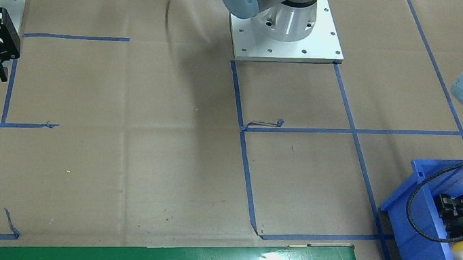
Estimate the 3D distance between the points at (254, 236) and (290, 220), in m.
0.08
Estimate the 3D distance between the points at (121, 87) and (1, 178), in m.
0.32
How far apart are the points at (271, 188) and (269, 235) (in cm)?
10.0
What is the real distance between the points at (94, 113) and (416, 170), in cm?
61.3
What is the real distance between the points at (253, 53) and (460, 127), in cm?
46.9
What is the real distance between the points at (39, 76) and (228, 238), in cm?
53.5
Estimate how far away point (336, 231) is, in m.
0.88
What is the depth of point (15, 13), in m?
1.10
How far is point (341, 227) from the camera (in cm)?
88.7
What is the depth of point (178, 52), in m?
1.08
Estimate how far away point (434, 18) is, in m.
1.18
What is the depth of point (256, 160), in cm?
95.0
